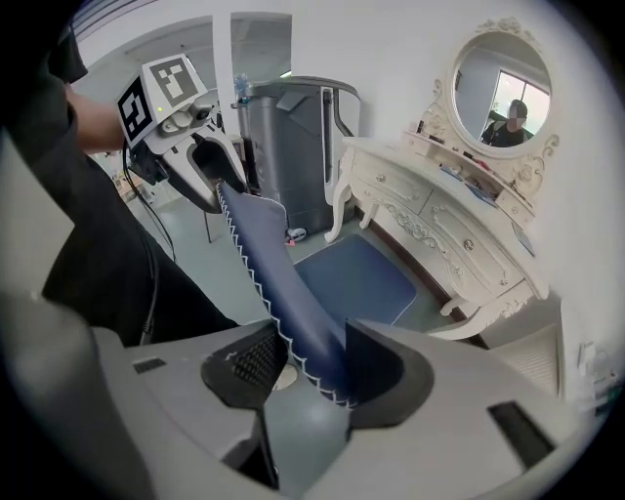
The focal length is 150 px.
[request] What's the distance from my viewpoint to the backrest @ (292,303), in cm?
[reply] 9.4
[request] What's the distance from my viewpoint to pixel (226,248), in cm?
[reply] 110.7
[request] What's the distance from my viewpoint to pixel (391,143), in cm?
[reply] 63.7
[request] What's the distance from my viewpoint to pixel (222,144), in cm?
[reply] 16.3
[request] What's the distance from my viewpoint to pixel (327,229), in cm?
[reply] 126.1
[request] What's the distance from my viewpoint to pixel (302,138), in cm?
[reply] 68.5
